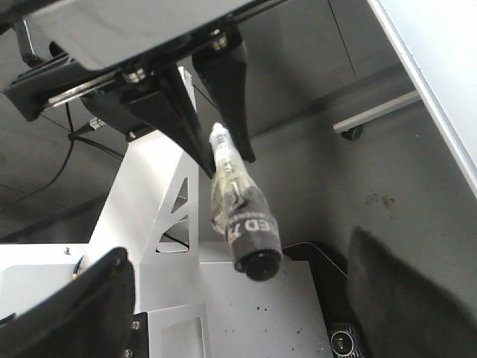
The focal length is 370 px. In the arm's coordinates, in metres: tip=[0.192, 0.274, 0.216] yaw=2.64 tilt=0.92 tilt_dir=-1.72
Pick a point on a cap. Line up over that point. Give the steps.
Cap: at (258, 265)
Spot straight below the gripper: (258, 277)
Error right in the picture ≈ 0.000 m
Error up in the picture ≈ 0.004 m
Picture right, in the arm's axes = (cos(yaw), sin(yaw)) = (cos(2.64), sin(2.64)) = (-0.877, 0.481)
Picture up, in the arm's axes = (-sin(yaw), cos(yaw)) = (-0.481, -0.877)
Move = error right * picture right + error up * picture up = 0.000 * (-0.877, 0.481) + 0.004 * (-0.481, -0.877) = (-0.002, -0.004) m
New position = tip + move = (0.192, 0.274) + (-0.002, -0.004) = (0.190, 0.270) m
Length of the move = sqrt((-0.002)^2 + (-0.004)^2) = 0.004 m
Lined up to begin with (within 0.02 m)? 0.004 < 0.02, so yes
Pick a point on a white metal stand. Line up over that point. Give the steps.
White metal stand: at (172, 216)
Spot straight below the gripper: (258, 277)
Error right in the picture ≈ -0.245 m
Error up in the picture ≈ 0.159 m
Picture right, in the arm's axes = (cos(yaw), sin(yaw)) = (cos(2.64), sin(2.64)) = (-0.877, 0.481)
Picture up, in the arm's axes = (-sin(yaw), cos(yaw)) = (-0.481, -0.877)
Move = error right * picture right + error up * picture up = -0.245 * (-0.877, 0.481) + 0.159 * (-0.481, -0.877) = (0.138, -0.257) m
New position = tip + move = (0.192, 0.274) + (0.138, -0.257) = (0.330, 0.017) m
Length of the move = sqrt(0.138^2 + (-0.257)^2) = 0.292 m
Lined up to begin with (within 0.02 m)? 0.292 >= 0.02, so no
